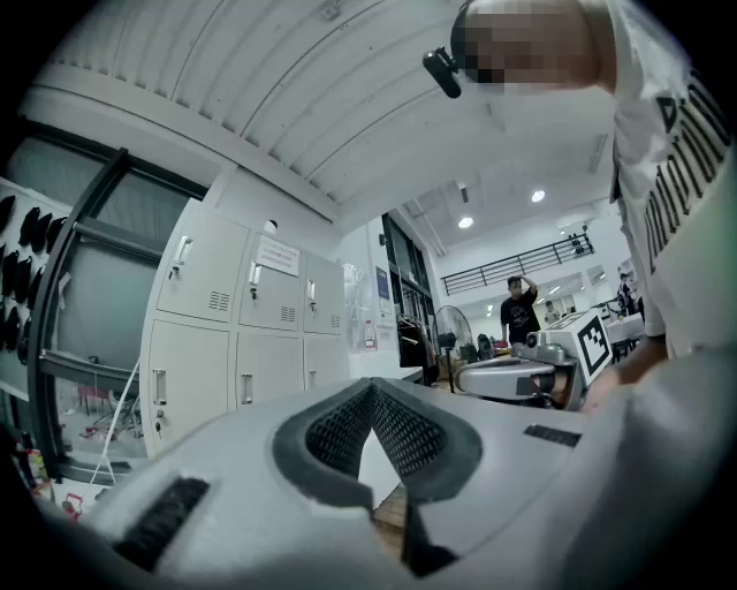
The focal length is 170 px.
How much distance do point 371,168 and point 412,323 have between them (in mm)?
2015

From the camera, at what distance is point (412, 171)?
1.40 meters

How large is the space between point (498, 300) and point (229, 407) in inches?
278.73

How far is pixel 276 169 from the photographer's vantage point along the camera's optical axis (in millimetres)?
1261

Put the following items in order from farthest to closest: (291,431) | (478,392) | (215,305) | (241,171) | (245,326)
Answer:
(241,171) > (245,326) > (215,305) > (478,392) > (291,431)

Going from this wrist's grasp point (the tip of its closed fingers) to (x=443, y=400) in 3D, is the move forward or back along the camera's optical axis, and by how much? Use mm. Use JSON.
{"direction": "back", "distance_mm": 40}

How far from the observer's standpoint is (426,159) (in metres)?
1.30

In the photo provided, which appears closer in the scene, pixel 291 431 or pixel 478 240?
pixel 291 431

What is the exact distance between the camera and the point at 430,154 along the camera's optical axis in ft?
4.16

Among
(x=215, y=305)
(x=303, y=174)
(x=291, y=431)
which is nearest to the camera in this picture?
(x=291, y=431)

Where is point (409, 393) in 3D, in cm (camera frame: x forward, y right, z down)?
(8.6, 2.3, 5.4)

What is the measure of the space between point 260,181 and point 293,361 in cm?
152.6

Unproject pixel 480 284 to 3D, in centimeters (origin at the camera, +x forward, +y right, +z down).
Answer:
(556.1, 402.7, -33.5)

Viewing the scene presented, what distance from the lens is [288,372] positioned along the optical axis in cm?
65.7

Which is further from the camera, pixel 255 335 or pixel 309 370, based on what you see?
pixel 309 370

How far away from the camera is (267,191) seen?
1.29 meters

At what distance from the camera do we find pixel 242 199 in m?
1.08

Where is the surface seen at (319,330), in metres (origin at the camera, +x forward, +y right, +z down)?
(0.854, -0.243, 0.186)

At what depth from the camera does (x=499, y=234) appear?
5270 millimetres

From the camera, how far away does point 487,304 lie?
5623mm

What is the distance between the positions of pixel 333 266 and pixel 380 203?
0.96 metres

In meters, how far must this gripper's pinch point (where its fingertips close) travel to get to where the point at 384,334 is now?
2.16

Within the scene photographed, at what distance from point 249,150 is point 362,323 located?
1.72m

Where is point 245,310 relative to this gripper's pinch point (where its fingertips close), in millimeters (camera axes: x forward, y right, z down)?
(477, -474, 12)

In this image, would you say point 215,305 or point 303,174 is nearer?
point 215,305

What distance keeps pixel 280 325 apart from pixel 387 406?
0.72 m

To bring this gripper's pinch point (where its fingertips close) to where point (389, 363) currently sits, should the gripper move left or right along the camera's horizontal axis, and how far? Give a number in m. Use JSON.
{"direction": "right", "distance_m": 0.153}
